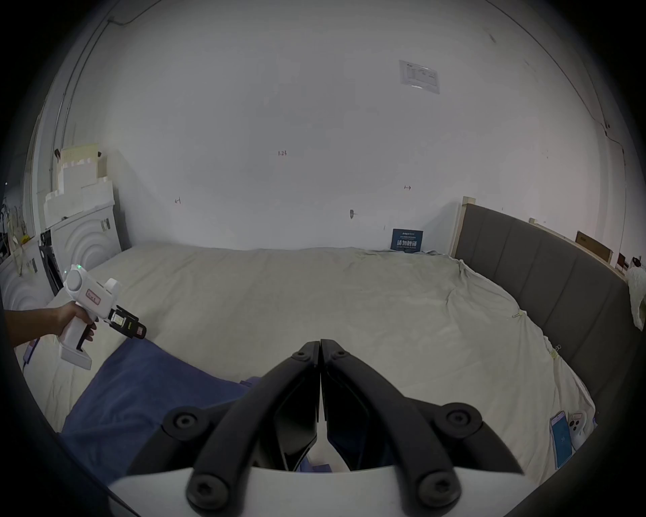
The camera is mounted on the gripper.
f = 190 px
The photo places the spot at pixel (459, 342) at a depth of 14.3 inches.
The photo places the spot at pixel (489, 286) at a depth of 20.7 inches.
The photo places the spot at pixel (333, 309) at a depth of 19.8 inches.
The photo places the spot at pixel (194, 315) at a depth of 17.0 inches.
The photo places the spot at pixel (446, 195) at a depth of 33.7 inches.
The photo places the spot at pixel (439, 189) at a depth of 33.3 inches.
The estimated depth of the spot at pixel (275, 329) from the camera is 16.7 inches.
